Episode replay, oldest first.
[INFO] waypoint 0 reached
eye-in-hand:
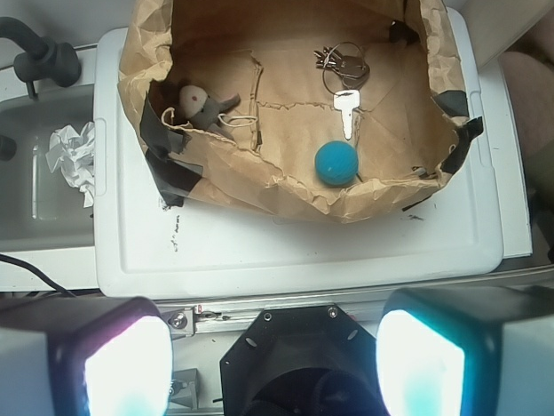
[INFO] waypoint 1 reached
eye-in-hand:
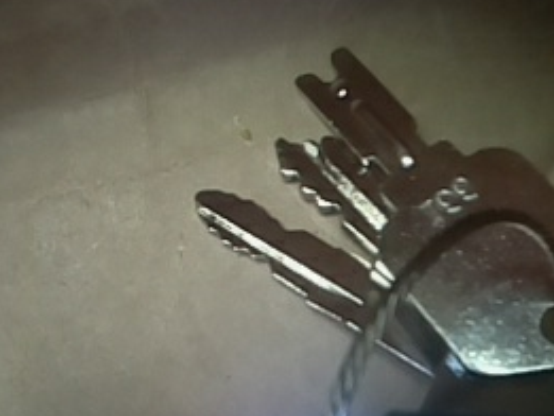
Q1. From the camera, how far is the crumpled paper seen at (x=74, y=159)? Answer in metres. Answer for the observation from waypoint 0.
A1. 0.313 meters

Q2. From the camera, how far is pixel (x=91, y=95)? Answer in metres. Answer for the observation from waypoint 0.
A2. 0.317 meters

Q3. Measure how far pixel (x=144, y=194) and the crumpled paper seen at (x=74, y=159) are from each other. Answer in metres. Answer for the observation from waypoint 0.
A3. 0.104 meters

